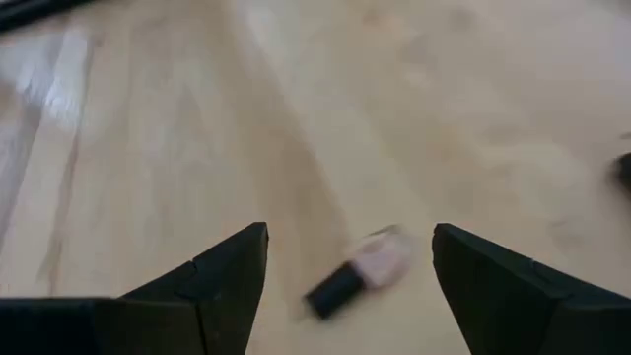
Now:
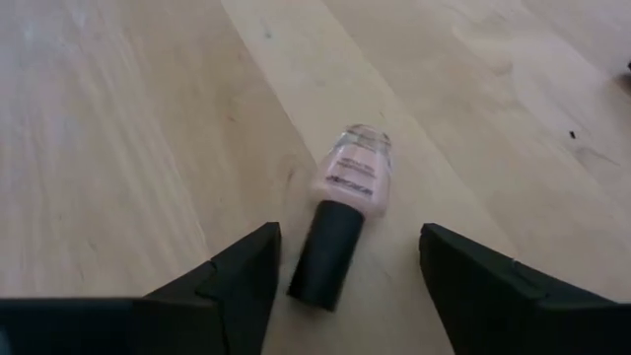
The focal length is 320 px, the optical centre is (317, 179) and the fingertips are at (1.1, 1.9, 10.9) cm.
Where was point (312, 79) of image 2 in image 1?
[362, 182]
